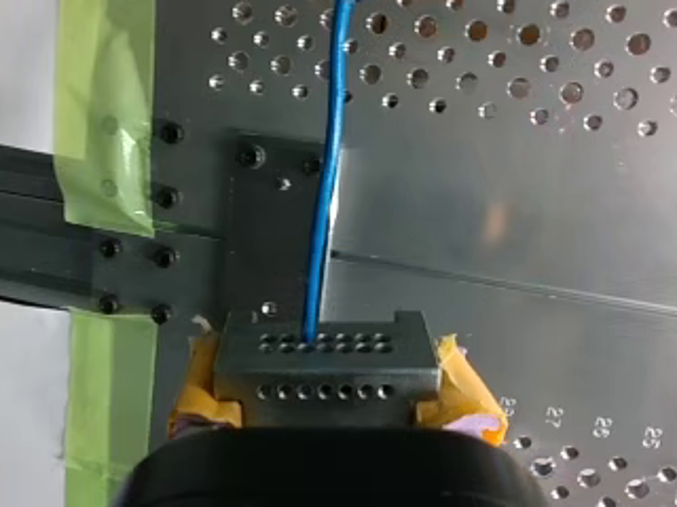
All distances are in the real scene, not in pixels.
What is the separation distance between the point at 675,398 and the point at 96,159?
0.916 ft

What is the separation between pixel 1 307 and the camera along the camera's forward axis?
0.342 meters

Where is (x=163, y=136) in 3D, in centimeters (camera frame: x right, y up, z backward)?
(-8.1, 5.5, -29.6)

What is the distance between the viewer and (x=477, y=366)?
28.5 cm

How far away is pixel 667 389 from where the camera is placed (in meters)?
0.268

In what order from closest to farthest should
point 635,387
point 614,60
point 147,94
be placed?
point 614,60
point 635,387
point 147,94

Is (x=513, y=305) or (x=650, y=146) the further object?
(x=513, y=305)

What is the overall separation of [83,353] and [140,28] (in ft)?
0.553

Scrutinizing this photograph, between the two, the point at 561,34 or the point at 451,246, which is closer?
the point at 561,34

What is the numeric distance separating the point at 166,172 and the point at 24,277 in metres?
0.114

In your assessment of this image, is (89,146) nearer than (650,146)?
No

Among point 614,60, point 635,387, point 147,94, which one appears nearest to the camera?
point 614,60

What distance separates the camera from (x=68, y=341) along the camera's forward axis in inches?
13.23

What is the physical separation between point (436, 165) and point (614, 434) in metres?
0.138

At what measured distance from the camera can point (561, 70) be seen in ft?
0.835

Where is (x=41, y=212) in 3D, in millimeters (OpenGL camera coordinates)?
(-159, 22, -337)

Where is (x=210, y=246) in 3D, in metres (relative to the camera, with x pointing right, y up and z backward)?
(-0.062, 0.004, -0.305)

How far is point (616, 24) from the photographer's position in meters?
0.247

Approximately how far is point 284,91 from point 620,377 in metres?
0.188

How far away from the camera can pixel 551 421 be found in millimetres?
282

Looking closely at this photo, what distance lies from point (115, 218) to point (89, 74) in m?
0.069

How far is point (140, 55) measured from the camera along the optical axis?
29.5cm

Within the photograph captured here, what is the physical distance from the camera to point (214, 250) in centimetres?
30.5
